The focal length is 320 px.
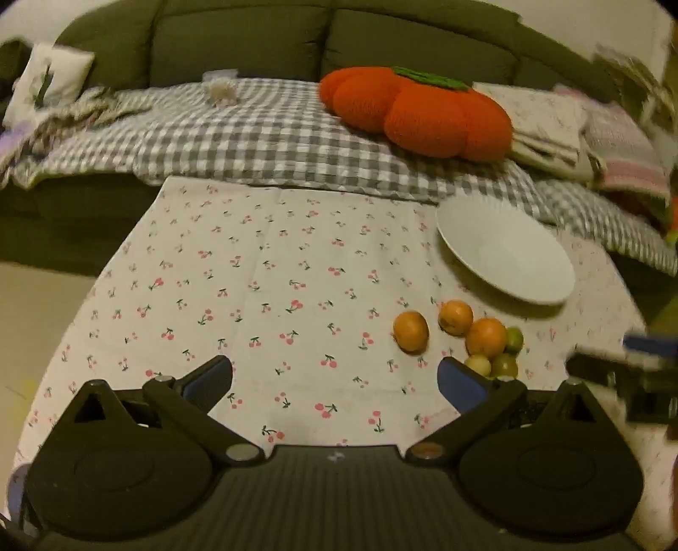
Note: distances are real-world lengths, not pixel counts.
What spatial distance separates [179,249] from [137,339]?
0.13m

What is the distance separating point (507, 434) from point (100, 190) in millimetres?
639

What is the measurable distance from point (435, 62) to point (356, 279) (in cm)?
79.0

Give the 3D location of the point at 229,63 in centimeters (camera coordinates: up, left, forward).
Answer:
(65.5, 31.0, 72.7)

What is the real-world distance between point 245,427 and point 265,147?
14.96 inches

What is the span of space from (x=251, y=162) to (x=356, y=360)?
322 millimetres

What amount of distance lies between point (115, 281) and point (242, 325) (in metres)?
0.17

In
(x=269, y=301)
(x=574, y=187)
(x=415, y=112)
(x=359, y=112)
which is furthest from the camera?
(x=574, y=187)

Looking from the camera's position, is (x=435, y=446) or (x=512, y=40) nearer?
(x=435, y=446)

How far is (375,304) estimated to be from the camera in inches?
12.47

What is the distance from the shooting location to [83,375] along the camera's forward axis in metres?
0.22

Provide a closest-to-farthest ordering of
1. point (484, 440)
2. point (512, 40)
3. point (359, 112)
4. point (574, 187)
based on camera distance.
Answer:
point (484, 440) < point (359, 112) < point (574, 187) < point (512, 40)

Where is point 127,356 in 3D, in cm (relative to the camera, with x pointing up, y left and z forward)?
(-6.6, 19.1, 24.1)

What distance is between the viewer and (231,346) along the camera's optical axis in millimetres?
268

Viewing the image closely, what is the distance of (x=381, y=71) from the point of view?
450 millimetres

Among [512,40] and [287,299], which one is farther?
[512,40]

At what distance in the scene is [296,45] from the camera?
0.71 meters

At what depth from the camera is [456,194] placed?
41.6 centimetres

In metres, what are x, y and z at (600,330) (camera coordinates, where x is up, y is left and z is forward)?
(-0.065, -0.376, 0.326)

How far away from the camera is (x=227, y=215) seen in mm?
394

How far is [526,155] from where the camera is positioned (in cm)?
56.4

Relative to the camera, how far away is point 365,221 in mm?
406

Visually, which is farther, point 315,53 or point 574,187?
point 315,53
